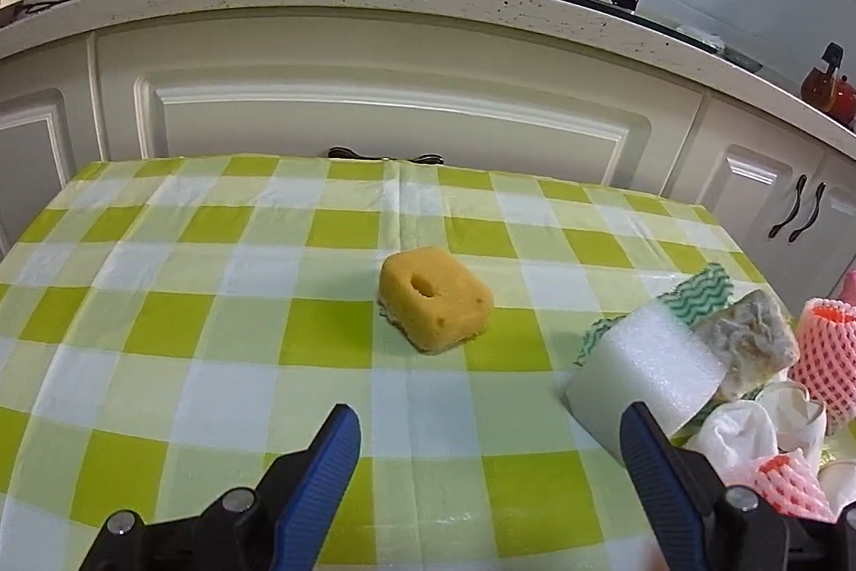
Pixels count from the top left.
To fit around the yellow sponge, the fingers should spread 2.9 inches.
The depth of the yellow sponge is 10.8 inches.
